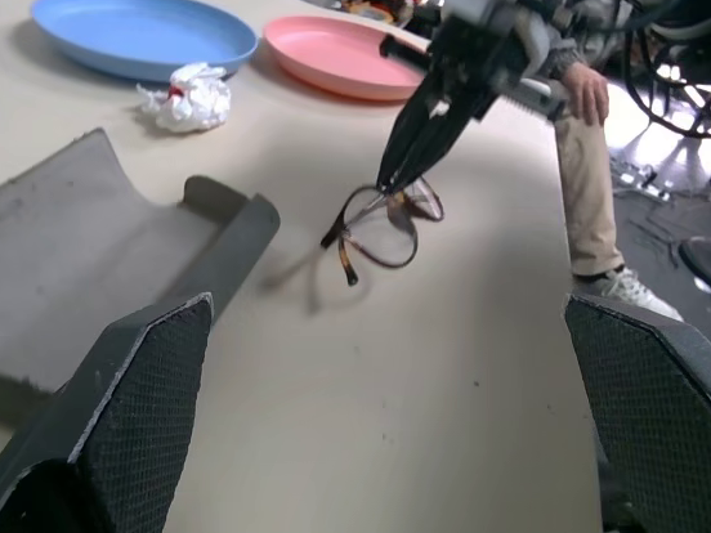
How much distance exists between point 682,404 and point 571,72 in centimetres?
74.0

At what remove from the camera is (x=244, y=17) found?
2.007 ft

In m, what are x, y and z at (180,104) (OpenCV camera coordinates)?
(-0.122, -0.113, 0.354)

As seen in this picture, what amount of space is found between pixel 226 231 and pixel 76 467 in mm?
199

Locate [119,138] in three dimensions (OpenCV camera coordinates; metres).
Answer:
(-0.164, -0.089, 0.349)

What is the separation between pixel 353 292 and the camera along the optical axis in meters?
0.282

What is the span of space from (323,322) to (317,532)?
0.104m

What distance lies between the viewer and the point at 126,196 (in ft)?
0.975

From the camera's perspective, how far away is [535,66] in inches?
10.53

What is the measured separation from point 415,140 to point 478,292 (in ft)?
0.323

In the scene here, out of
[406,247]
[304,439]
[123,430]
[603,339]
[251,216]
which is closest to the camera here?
[123,430]

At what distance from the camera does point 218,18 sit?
0.527 m

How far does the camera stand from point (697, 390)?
0.216 ft

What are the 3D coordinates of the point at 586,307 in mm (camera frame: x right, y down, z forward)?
(43, 7, 95)

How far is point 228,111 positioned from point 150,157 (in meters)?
0.102

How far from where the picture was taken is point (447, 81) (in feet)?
0.903

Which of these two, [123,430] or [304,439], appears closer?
[123,430]

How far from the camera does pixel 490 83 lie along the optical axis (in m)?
0.265

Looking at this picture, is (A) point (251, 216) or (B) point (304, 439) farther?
(A) point (251, 216)

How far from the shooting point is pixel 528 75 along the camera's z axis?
27.4 centimetres

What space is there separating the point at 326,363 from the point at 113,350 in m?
0.175

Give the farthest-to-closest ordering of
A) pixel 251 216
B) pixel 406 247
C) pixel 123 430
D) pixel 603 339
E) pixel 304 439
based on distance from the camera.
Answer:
pixel 406 247 > pixel 251 216 > pixel 304 439 > pixel 603 339 > pixel 123 430
